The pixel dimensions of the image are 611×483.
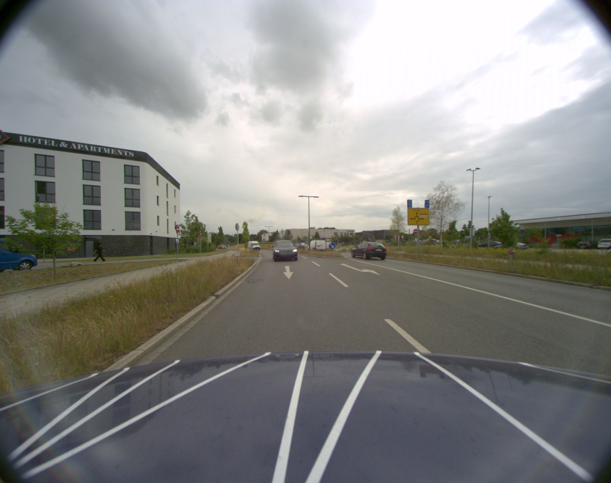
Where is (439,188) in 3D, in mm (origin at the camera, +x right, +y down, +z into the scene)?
(15142, -6303, 24440)

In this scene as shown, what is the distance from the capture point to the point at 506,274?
30.2ft

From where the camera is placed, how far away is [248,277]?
10.0 m

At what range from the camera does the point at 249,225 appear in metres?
42.9

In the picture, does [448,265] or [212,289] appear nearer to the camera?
[212,289]

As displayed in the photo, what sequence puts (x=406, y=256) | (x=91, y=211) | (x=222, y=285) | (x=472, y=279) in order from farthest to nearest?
(x=91, y=211)
(x=406, y=256)
(x=472, y=279)
(x=222, y=285)

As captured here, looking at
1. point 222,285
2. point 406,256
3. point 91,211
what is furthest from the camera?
point 91,211

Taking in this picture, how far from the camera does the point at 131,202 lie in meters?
29.5

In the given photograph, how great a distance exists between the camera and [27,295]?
6.46 m

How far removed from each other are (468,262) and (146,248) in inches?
1432

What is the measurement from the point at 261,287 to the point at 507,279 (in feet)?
32.8

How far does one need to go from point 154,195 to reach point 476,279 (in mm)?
39495

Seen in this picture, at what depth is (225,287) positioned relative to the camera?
7421mm

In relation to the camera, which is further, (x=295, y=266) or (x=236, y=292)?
(x=295, y=266)

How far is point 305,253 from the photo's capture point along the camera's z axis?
25036 millimetres

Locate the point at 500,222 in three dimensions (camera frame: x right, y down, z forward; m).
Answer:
(19.99, -2.15, 22.12)

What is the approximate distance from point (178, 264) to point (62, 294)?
877 centimetres

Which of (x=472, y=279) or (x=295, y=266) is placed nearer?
(x=472, y=279)

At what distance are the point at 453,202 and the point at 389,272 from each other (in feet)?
58.1

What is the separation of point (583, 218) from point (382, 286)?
199ft

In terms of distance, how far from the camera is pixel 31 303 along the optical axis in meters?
5.69

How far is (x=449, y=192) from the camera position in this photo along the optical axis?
2323 cm

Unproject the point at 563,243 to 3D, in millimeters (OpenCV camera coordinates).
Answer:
(46718, -142, 39066)
